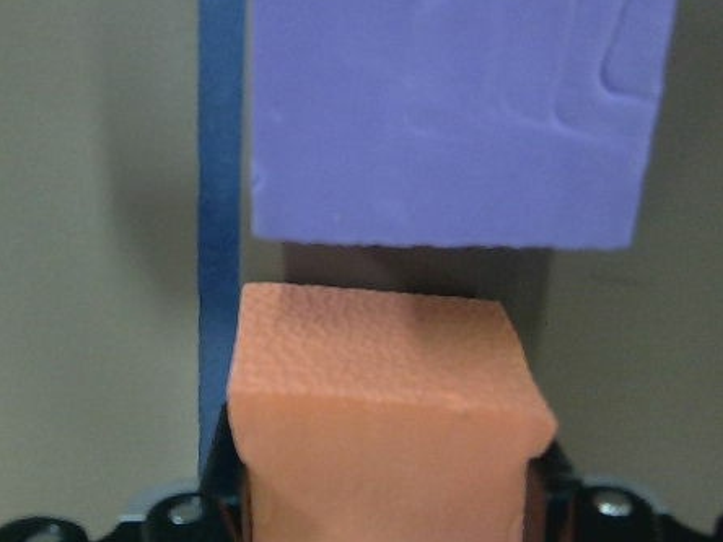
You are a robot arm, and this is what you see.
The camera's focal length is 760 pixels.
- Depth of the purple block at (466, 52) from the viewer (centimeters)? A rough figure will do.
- 11 centimeters
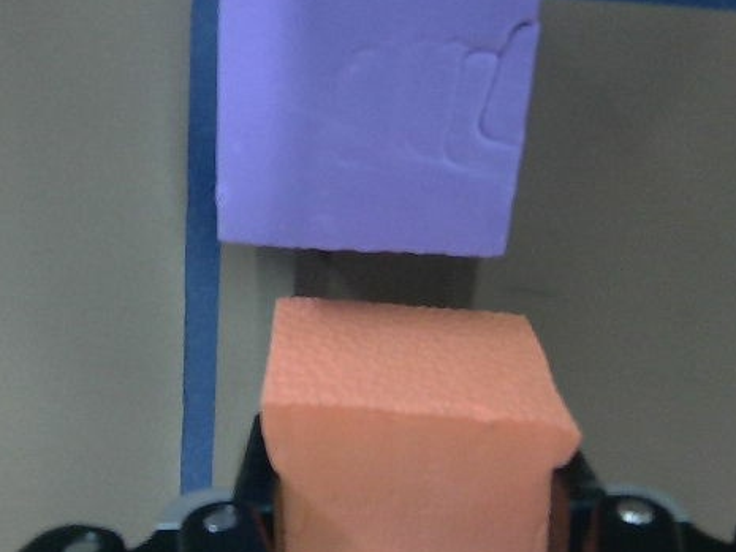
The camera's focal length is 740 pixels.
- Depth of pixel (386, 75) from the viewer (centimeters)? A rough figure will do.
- 14 centimeters
